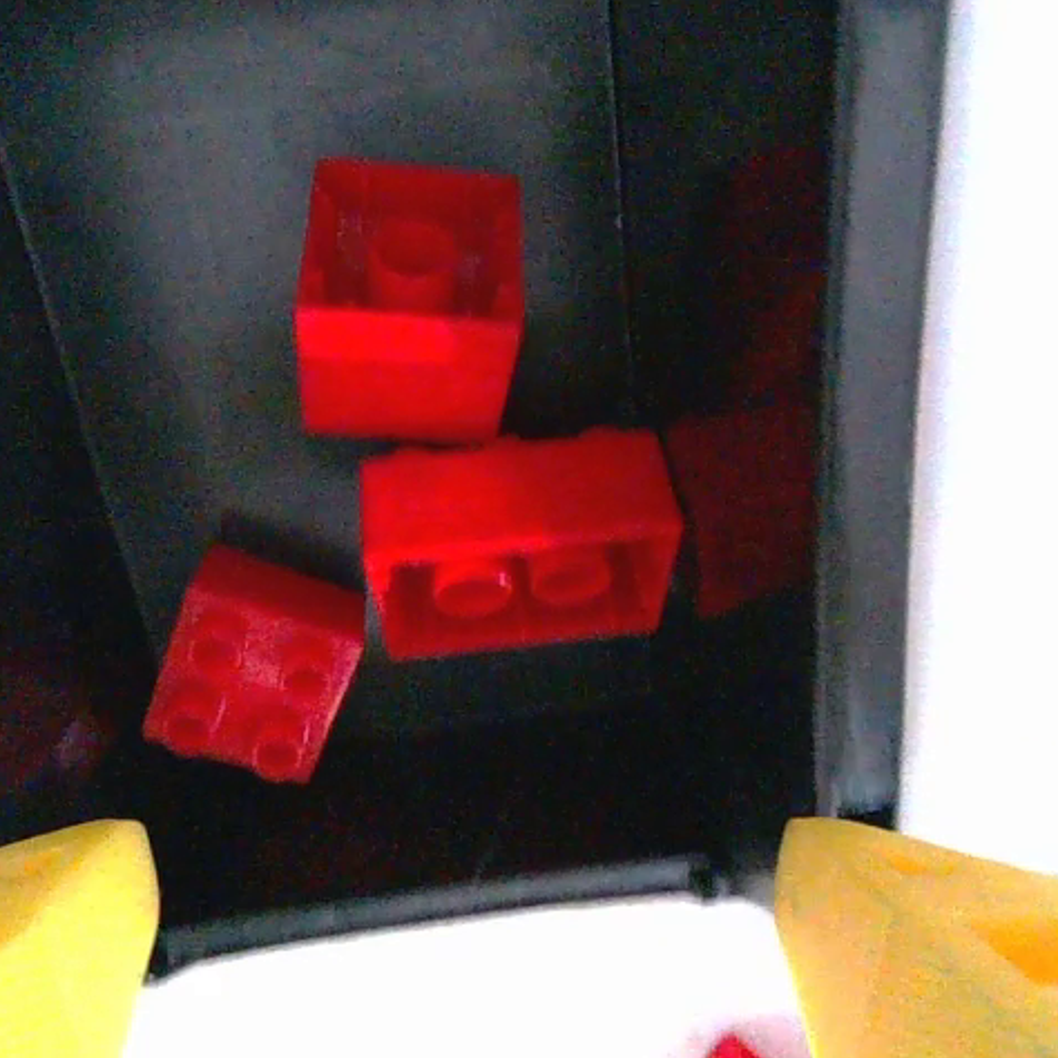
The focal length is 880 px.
To centre the black bin at [32, 206] in the photo, should the black bin at [32, 206] be slid right or left, as seen from the camera? Return JSON. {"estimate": "right"}
Moving the black bin at [32, 206] which way, right or left, would make it less off-centre in the picture? Return JSON. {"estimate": "right"}
